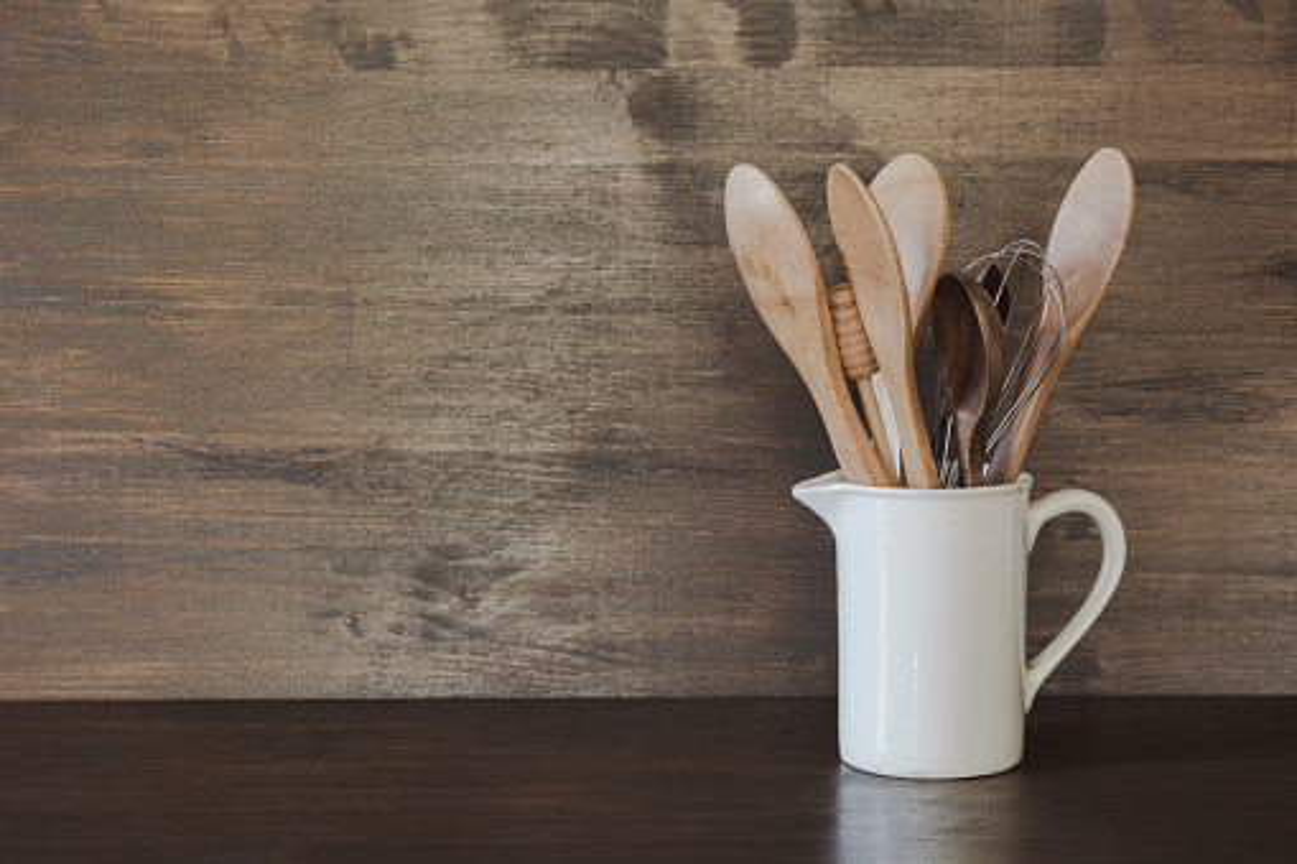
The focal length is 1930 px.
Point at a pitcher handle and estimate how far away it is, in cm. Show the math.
Location: (1099, 584)
Edges: (1030, 709), (1091, 493)
Size in pixels = √((1091 − 1030)² + (709 − 493)²) = 224 px
Real size ≈ 11.0 cm
Distance = focal length × real size / size in pixels = 1930 × 11.0 / 224 = 94.8 cm
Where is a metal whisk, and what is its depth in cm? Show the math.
Location: (1012, 302)
Edges: (956, 485), (1038, 245)
Size in pixels = √((1038 − 956)² + (485 − 245)²) = 254 px
Real size ≈ 13.3 cm
Distance = focal length × real size / size in pixels = 1930 × 13.3 / 254 = 101.1 cm
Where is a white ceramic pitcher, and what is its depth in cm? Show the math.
Location: (944, 620)
Edges: (910, 776), (972, 490)
Size in pixels = √((972 − 910)² + (776 − 490)²) = 293 px
Real size ≈ 13.8 cm
Distance = focal length × real size / size in pixels = 1930 × 13.8 / 293 = 90.9 cm
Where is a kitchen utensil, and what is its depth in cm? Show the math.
Location: (1079, 289)
Edges: (1005, 480), (1119, 151)
Size in pixels = √((1119 − 1005)² + (480 − 151)²) = 348 px
Real size ≈ 17.0 cm
Distance = focal length × real size / size in pixels = 1930 × 17.0 / 348 = 94.3 cm
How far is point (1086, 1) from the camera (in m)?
1.026
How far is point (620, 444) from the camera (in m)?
1.037
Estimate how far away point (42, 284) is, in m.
1.033
